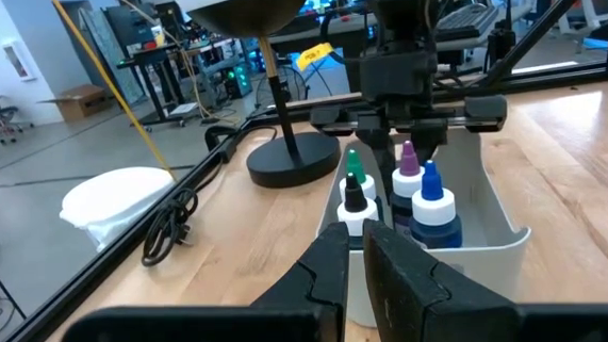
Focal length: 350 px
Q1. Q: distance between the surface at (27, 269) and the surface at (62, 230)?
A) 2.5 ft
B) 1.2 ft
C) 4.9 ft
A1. B

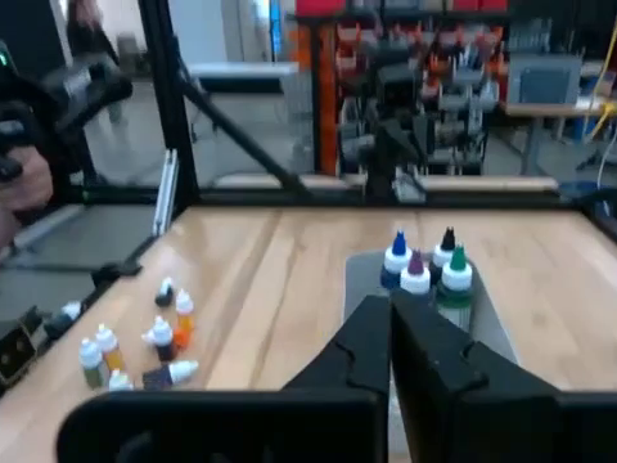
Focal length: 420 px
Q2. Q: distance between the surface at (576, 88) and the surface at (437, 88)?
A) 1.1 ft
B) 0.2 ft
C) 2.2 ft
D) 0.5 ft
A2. C

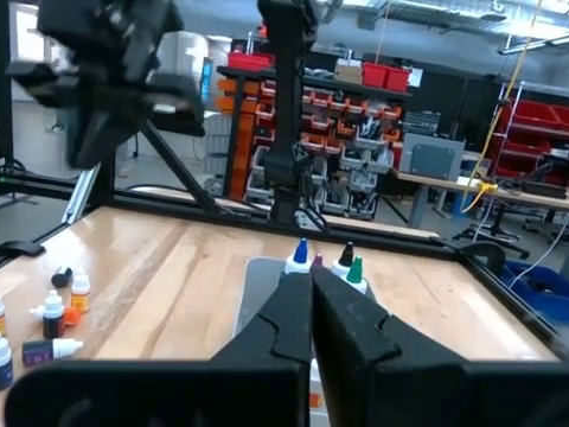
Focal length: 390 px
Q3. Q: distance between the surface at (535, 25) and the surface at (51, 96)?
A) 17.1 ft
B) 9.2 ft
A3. A

